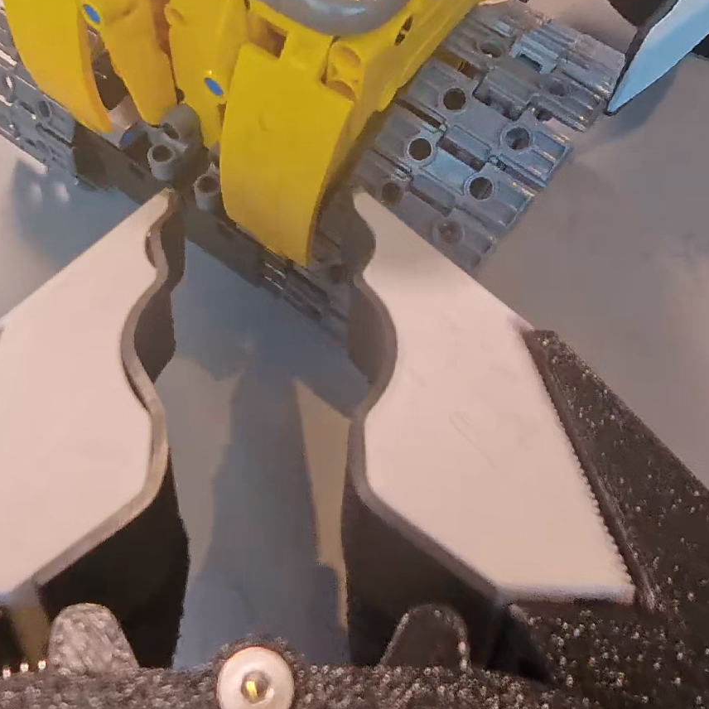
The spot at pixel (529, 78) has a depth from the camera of 151 mm.
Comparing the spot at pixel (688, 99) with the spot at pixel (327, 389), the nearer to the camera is the spot at pixel (327, 389).
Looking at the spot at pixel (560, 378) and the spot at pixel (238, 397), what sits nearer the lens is the spot at pixel (560, 378).
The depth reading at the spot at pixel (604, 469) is 82 mm.
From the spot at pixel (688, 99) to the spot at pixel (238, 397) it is 200 mm.
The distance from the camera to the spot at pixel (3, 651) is 61 mm.
